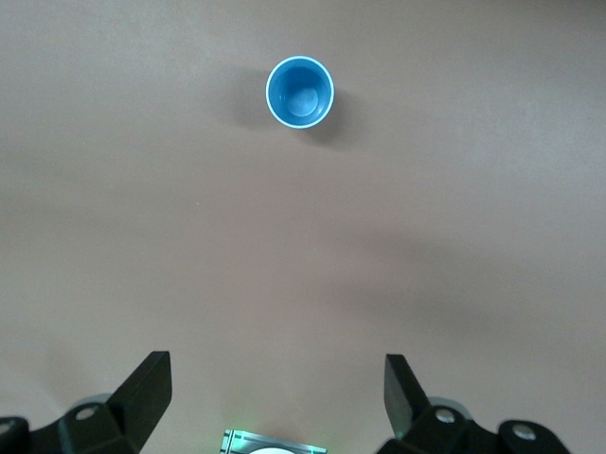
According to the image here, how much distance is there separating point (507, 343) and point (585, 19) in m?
0.495

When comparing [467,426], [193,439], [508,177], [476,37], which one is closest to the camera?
[467,426]

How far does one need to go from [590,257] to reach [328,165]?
1.454ft

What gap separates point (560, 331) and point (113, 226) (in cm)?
75.1

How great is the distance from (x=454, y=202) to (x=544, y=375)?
363mm

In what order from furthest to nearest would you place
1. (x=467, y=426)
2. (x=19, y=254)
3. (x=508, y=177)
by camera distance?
1. (x=19, y=254)
2. (x=508, y=177)
3. (x=467, y=426)

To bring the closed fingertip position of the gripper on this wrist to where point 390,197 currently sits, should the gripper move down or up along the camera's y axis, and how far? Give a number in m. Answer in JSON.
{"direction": "up", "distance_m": 0.107}

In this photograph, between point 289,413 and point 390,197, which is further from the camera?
point 289,413

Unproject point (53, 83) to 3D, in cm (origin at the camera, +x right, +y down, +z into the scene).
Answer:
(-35.6, -20.5, 51.2)

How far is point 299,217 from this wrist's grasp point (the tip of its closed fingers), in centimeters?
40.6

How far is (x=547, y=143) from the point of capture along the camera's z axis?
0.530m

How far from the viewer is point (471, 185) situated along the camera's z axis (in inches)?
21.56

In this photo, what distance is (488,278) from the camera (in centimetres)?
58.6

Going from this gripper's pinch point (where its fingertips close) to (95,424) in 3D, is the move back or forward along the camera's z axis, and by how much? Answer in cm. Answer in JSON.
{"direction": "back", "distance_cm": 6.2}

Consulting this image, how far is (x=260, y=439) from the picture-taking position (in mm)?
675

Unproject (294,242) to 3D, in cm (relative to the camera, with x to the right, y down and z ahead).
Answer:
(-1.8, 2.2, 57.3)

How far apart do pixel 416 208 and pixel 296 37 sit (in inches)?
11.75

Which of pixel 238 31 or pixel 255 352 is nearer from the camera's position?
pixel 238 31

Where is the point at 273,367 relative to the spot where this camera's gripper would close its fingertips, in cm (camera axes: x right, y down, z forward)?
(-4.5, 18.2, 47.0)

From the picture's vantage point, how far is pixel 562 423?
2.166ft

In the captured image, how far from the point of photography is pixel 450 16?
0.487m

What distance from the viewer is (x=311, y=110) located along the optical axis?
518 mm

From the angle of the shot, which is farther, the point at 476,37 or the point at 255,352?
the point at 255,352

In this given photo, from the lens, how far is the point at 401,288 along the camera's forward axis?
1.945 feet

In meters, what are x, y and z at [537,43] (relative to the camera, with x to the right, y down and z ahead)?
(0.316, -0.253, 0.495)

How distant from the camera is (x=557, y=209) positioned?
21.88 inches

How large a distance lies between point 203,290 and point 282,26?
41.3 centimetres
